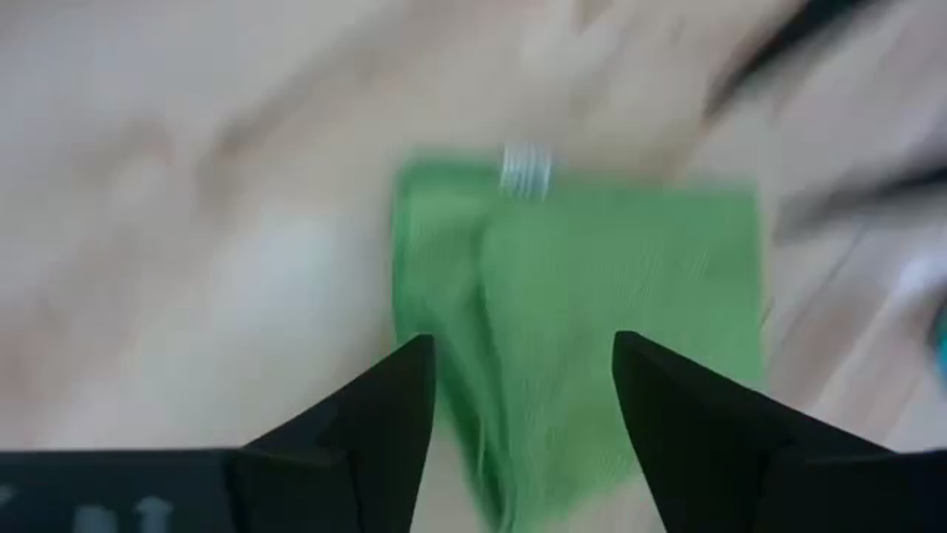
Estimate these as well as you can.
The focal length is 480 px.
Along the tool axis, the green towel at (530, 274) sits beyond the tool tip by 6 centimeters.
